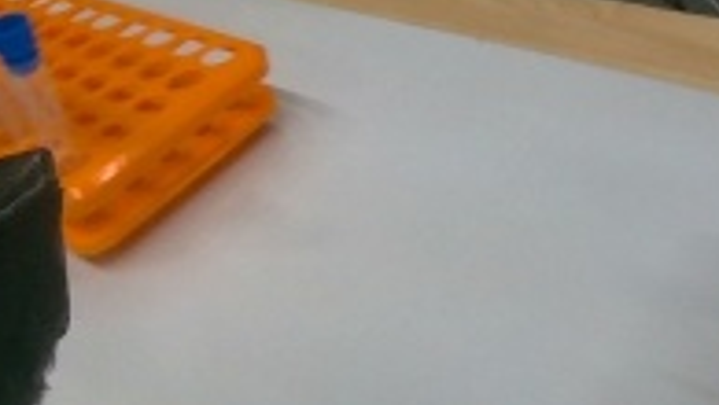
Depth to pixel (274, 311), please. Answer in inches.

12.6 inches

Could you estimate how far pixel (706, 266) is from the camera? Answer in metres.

0.297 metres

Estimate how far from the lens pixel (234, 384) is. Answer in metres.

0.297 metres

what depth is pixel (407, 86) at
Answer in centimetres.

41.8 centimetres

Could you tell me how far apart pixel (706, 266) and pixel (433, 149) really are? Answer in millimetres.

132 millimetres

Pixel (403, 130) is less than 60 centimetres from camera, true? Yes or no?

yes

